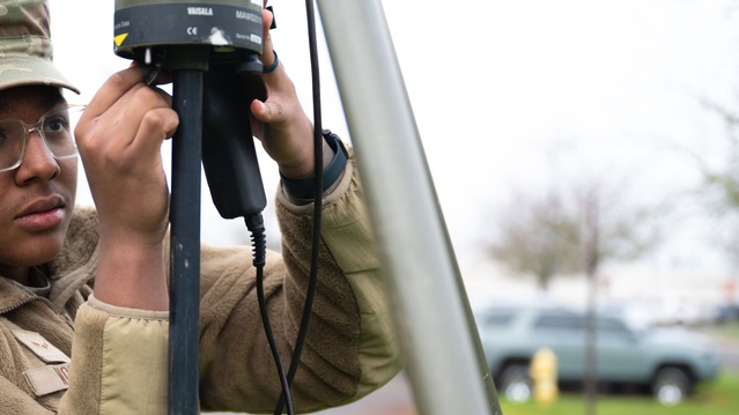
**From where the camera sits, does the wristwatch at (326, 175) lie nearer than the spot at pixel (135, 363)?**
no

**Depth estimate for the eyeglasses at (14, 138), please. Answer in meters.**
1.887

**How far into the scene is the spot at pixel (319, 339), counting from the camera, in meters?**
1.956

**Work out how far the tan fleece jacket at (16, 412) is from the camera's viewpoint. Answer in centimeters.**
167.2

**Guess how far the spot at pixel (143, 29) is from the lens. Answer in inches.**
58.8

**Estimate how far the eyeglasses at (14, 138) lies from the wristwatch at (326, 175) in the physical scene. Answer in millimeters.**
340

